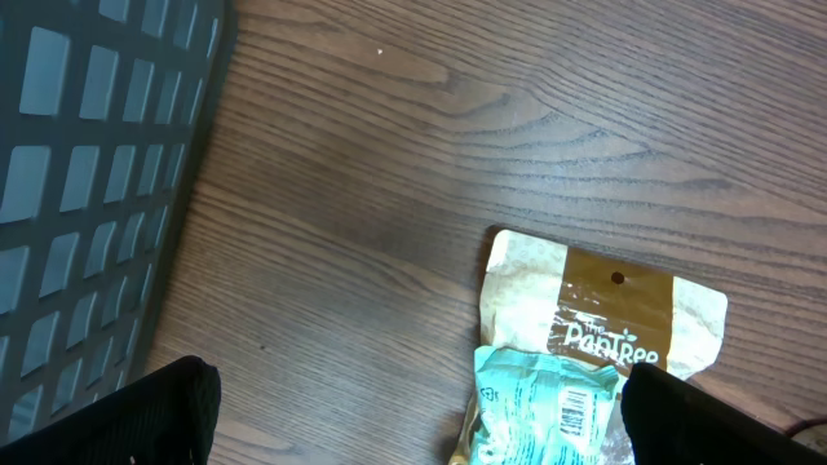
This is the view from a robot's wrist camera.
### Is 'go right' good advice for getting the gripper to the tan snack pouch, judging by the camera view?
Yes

### Is the tan snack pouch's pixel x-coordinate less than half the image width?
No

### Cutting away the image from the top down, is the teal packet at pixel (547,399) gone before the tan snack pouch?
No

### As the wrist camera sees it, which direction, left or right, brings the gripper toward contact with the teal packet at pixel (547,399)?
Right

### If objects in the photo were listed from top to bottom, which of the teal packet at pixel (547,399) or the tan snack pouch would come later?
The teal packet

